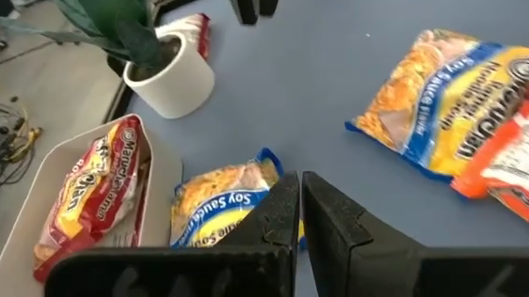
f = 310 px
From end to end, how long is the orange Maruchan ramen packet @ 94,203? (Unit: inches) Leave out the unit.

6.3

